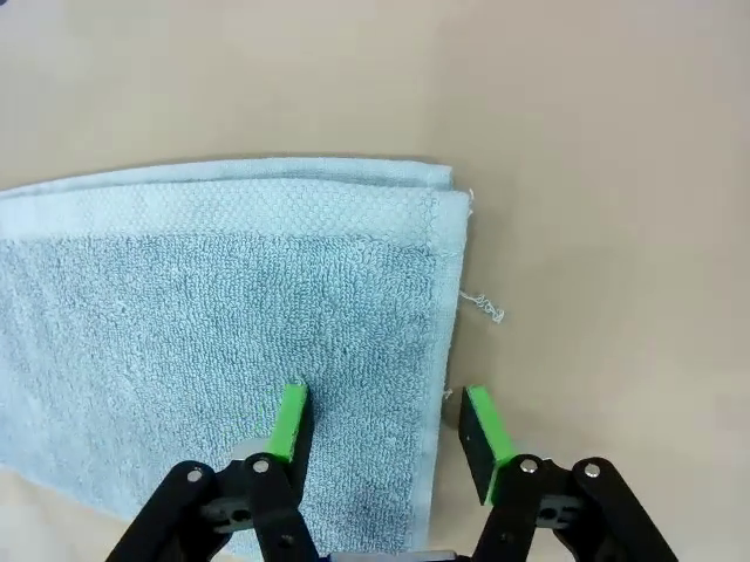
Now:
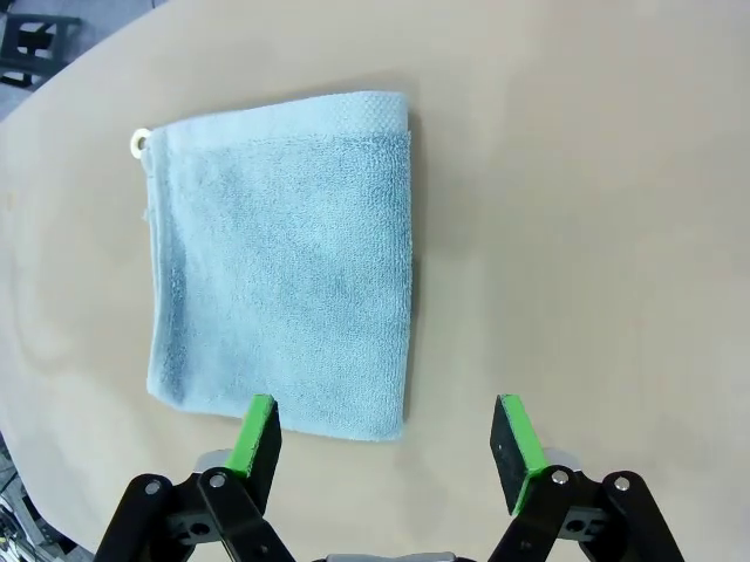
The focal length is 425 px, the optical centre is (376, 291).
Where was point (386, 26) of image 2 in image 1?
[267, 73]
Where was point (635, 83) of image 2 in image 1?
[636, 213]
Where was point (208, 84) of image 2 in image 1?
[37, 135]
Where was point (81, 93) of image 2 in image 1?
out of view
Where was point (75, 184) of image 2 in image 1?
out of view
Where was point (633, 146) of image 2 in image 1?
[609, 304]
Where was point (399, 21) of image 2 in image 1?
[288, 67]
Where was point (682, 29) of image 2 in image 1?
[717, 135]
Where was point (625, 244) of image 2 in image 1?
[566, 420]
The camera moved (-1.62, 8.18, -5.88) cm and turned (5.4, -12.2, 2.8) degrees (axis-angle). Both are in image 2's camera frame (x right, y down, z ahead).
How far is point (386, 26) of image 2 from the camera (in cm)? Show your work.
Same point in image 1: (267, 73)
Lens distortion: too large to triangulate
Estimated depth: about 19.4 cm
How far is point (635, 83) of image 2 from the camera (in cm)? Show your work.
Same point in image 1: (636, 213)
Lens distortion: too large to triangulate
Estimated depth: about 16.3 cm
